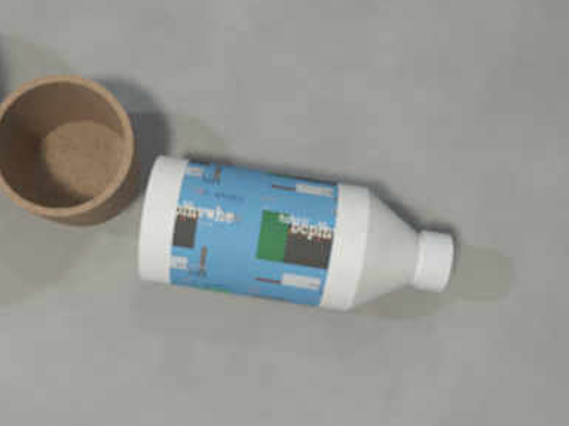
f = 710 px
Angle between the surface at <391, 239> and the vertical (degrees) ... 56
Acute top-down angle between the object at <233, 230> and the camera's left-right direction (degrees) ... 8
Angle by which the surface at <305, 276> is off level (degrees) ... 40
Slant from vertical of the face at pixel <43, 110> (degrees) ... 4
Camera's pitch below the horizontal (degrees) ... 79
